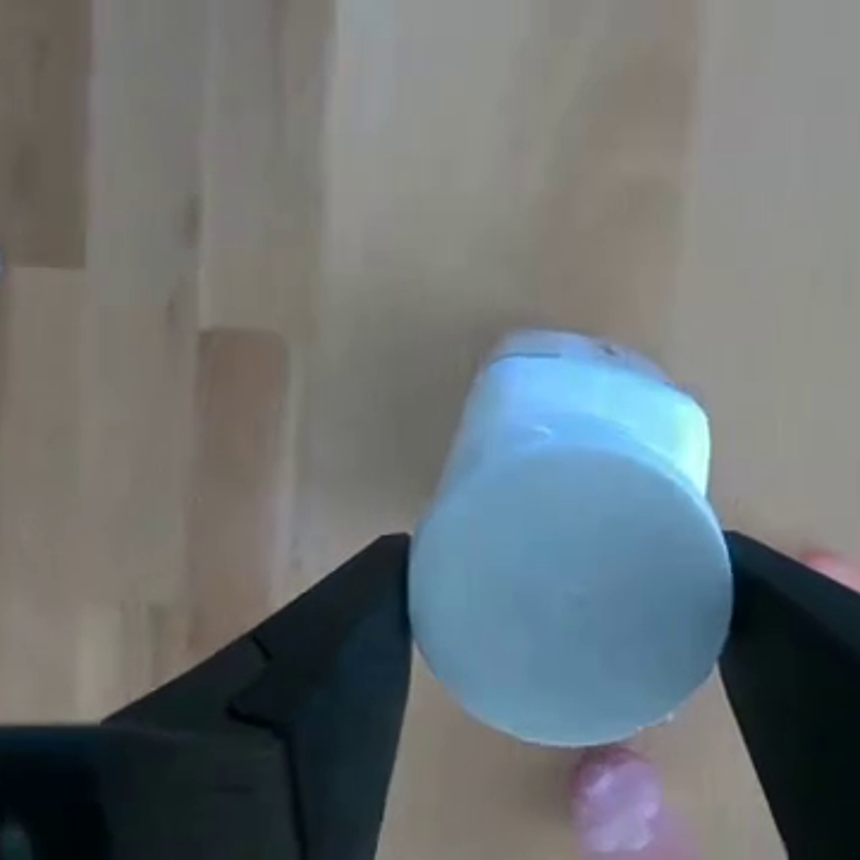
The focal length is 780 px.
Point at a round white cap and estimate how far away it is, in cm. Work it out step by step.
Position in the image: (569, 572)
Edge pixels: (412, 587), (730, 603)
Apparent size = sqrt((730 - 412)**2 + (603 - 587)**2) = 318 px
Real size ~ 3.7 cm
Distance from the camera = focal length * real size / apparent size = 780 * 3.7 / 318 = 9.1 cm
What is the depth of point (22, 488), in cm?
31.4
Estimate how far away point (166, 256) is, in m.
0.306
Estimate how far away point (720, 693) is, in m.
0.188
